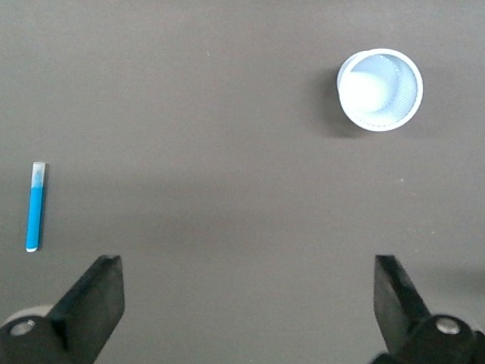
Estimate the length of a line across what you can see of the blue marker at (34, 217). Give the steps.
Physical span ≈ 13.3 cm
Opposite edges: (31, 251), (39, 162)
Span in the image = √((39 − 31)² + (251 − 162)²) = 89 px
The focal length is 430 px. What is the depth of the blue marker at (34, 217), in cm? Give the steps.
Distance from the camera = focal length × physical span ÷ span in the image = 430 × 13.3 ÷ 89 = 64.3 cm
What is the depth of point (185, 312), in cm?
62.8
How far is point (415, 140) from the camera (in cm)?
57.1
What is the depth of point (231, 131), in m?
0.586
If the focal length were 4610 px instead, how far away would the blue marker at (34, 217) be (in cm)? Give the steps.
Distance from the camera = focal length × physical span ÷ span in the image = 4610 × 13.3 ÷ 89 = 688.9 cm
